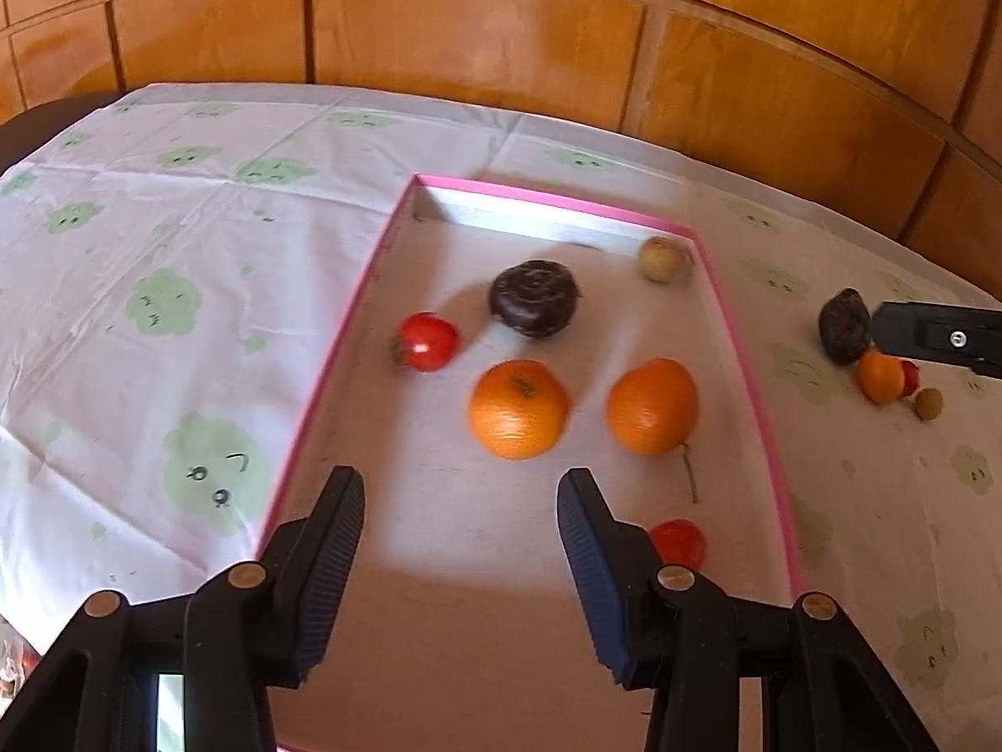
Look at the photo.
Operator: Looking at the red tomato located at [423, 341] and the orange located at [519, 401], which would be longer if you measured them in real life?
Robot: the orange
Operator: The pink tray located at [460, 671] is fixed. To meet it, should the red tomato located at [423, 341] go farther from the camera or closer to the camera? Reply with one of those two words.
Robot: closer
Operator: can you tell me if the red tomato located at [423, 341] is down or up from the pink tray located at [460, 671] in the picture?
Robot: up
